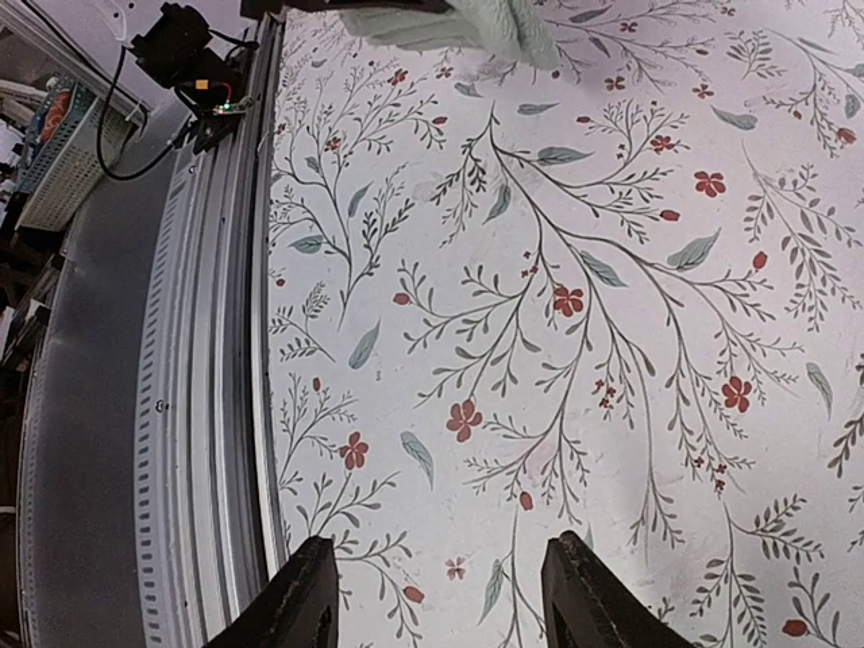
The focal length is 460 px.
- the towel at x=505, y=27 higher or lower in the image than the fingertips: Higher.
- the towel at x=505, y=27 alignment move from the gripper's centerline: Right: 3.3 centimetres / up: 13.3 centimetres.
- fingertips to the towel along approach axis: 16.2 centimetres.
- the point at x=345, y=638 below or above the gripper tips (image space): Below.
